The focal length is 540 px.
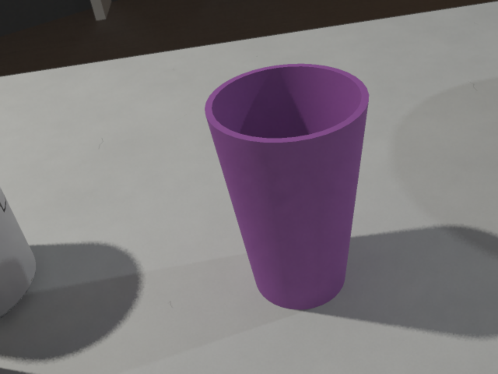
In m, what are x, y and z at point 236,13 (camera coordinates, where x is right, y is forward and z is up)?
(-0.065, 2.869, 0.928)

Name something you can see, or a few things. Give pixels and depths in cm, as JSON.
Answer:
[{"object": "cup", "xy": [292, 174], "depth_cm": 20.6}]

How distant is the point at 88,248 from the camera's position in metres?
0.322

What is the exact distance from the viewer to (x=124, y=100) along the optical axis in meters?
0.476

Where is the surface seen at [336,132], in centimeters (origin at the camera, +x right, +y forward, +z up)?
(3.3, 19.9, 2.0)

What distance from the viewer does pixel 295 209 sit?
21.9cm

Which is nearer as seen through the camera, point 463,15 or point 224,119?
point 224,119

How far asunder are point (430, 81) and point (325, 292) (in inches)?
9.94

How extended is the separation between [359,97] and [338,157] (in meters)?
0.031

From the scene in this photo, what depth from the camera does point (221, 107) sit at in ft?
0.777

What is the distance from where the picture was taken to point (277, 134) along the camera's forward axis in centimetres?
26.4

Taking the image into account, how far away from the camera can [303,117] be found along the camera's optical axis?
259mm

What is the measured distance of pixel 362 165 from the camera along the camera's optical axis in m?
0.357

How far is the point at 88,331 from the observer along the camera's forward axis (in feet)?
0.887

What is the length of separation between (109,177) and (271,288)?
17.2cm

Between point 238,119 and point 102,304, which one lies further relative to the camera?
point 102,304

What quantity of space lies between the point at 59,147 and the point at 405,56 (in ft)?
1.017
